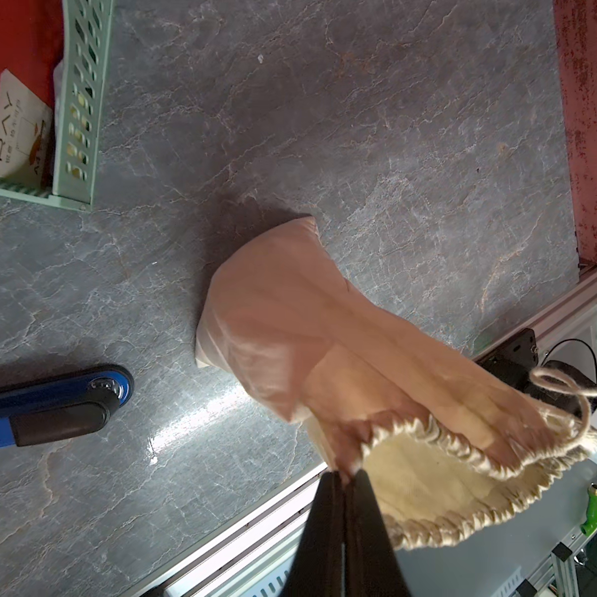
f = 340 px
Compared with the jaws, is the blue stapler @ (64,407) on the left or the right?
Left.
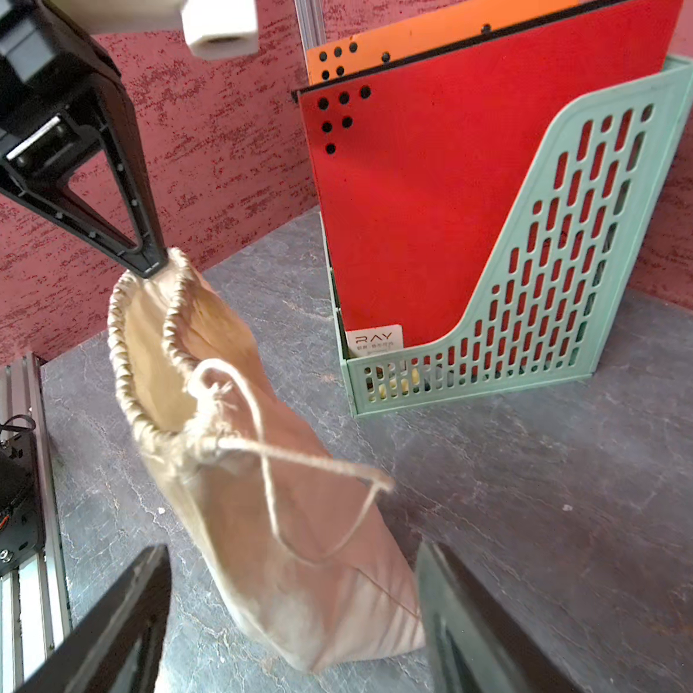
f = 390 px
Compared with the jaws, is the red folder @ (426,133) on the left or the right?
Right.
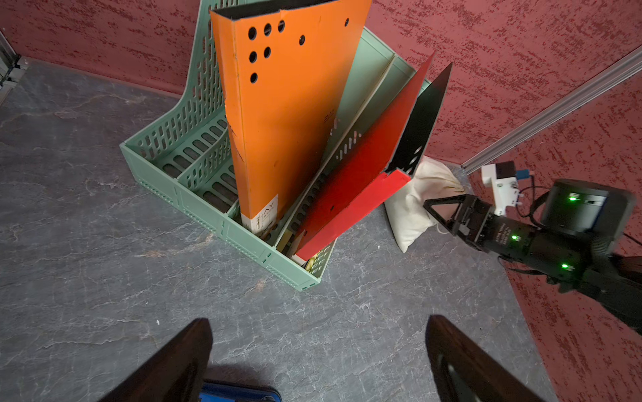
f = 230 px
Compared with the jaws, is the red folder @ (331,215) on the left or the right?
Right.
